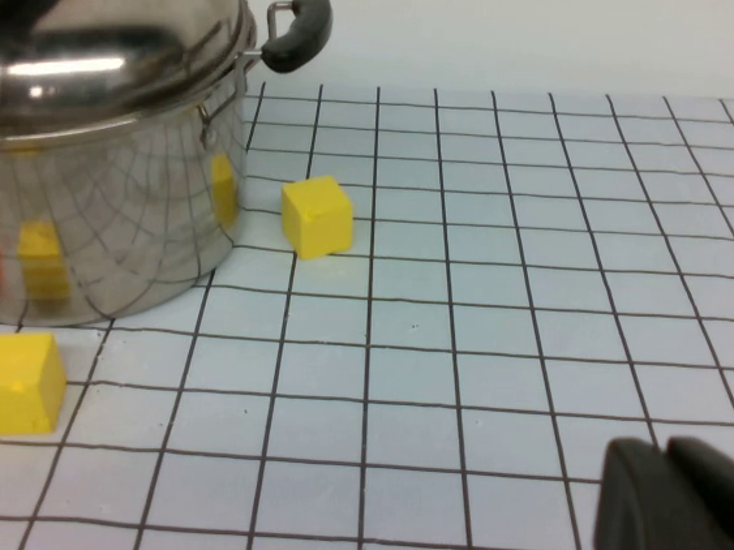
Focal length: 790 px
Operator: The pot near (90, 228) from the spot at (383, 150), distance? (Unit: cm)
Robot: 26.1cm
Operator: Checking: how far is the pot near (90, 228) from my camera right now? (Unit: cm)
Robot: 39.1cm
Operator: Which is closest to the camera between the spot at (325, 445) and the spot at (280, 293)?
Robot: The spot at (325, 445)
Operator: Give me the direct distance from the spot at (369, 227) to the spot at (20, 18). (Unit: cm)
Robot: 24.8cm
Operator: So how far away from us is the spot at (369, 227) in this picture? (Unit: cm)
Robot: 52.2cm
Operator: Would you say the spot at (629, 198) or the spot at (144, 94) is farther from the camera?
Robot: The spot at (629, 198)
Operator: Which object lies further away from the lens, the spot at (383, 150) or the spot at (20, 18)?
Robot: The spot at (383, 150)
